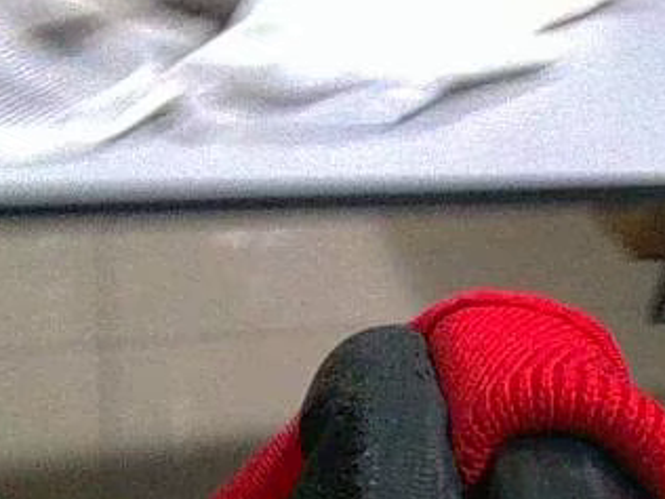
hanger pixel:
no hanger in this image
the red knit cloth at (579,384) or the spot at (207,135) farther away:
the spot at (207,135)
